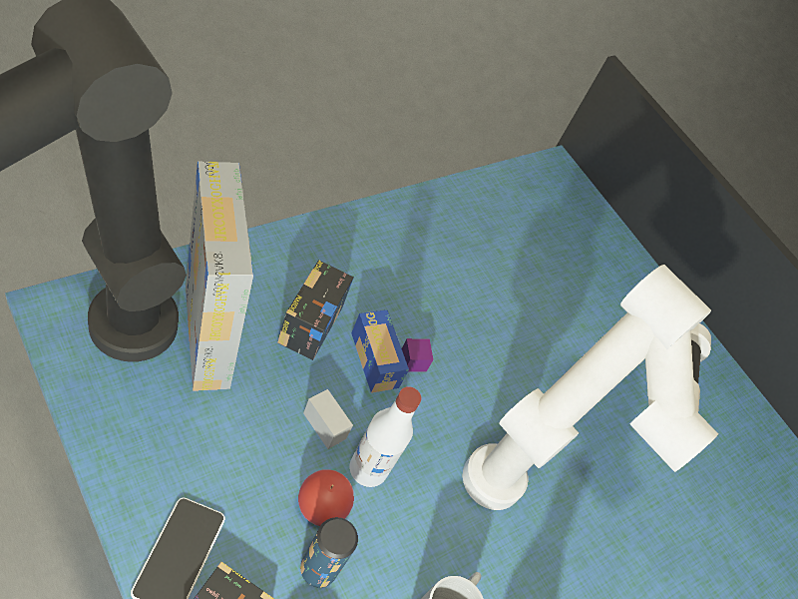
(1) What is the distance between the camera and the bottle at (385, 439)? I need it in feet. Return JSON.
Solution: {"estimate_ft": 4}
(2) Could you check if the spot at (351, 414) is closer to the camera than 1.7 feet? Return JSON.
Solution: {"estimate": false}
(3) The block at (327, 418) and the can at (328, 551): which is further from the camera? Return JSON.
Solution: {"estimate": "block"}
(4) Please report the distance between the lens and the spot at (598, 504). I need it in feet. Return JSON.
Solution: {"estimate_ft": 4}
(5) camera to the spot at (713, 325) distance pls
I need it in feet. Return JSON.
Solution: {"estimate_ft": 5}
(6) Which one's nearer, the box at (379, 350) or the spot at (181, 573)? Return JSON.
Solution: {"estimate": "spot at (181, 573)"}
(7) distance camera the spot at (104, 94)
I need it in feet. Return JSON.
Solution: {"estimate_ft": 3}
(8) Please tell me the depth of the spot at (427, 38) as seen from the camera. I need it in feet. Return JSON.
Solution: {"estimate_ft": 10}
